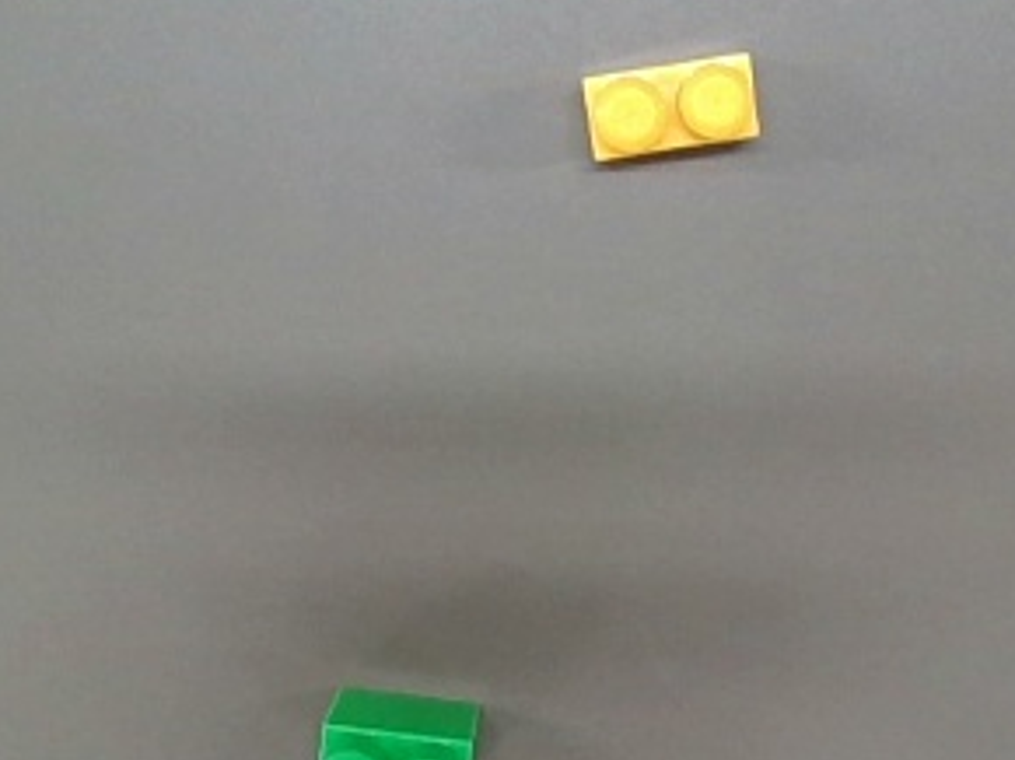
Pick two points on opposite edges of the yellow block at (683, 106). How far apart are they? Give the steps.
True size ≈ 6.1 cm
Endpoints: (591, 121), (753, 95)
Size in pixels = √((753 − 591)² + (121 − 95)²) = 164 px
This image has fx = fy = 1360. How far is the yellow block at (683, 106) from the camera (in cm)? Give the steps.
Distance = focal length × true size ÷ size in pixels = 1360 × 6.1 ÷ 164 = 50.6 cm
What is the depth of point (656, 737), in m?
0.579
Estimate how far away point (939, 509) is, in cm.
55.7
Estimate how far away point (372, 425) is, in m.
0.548
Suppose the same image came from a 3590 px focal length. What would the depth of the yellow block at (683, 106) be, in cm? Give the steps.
Distance = focal length × true size ÷ size in pixels = 3590 × 6.1 ÷ 164 = 133.5 cm
